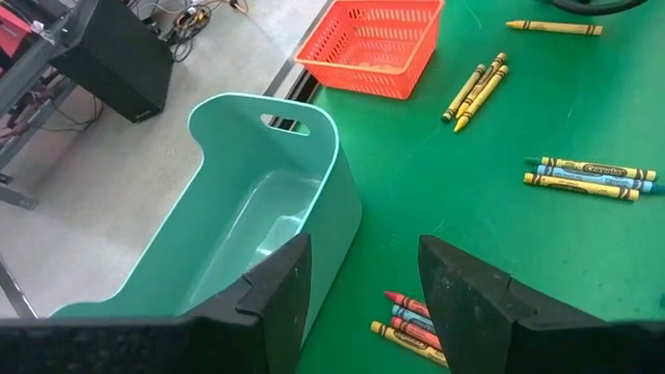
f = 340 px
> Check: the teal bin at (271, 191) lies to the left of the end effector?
Yes.
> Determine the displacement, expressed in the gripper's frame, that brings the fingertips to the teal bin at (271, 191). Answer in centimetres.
left: 8.6, down: 8.2, forward: 27.7
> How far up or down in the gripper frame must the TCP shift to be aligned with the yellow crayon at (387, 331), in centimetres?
down: 15.2
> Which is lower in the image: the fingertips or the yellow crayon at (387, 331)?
The yellow crayon at (387, 331).
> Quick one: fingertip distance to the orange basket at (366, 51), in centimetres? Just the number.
40.2
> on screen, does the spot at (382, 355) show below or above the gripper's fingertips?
Below.
